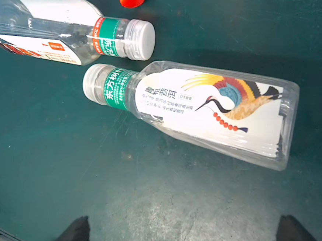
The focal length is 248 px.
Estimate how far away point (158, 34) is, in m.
0.291
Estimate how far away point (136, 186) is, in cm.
26.7
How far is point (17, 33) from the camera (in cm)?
28.3
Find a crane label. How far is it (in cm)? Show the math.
Location: (205, 110)
Edge pixels: (135, 90), (282, 123)
Span in the image = sqrt((282 - 135)^2 + (123 - 90)^2) = 151 px
Actual span: about 11.8 cm
Depth = focal length * actual span / span in the image = 248 * 11.8 / 151 = 19.4 cm
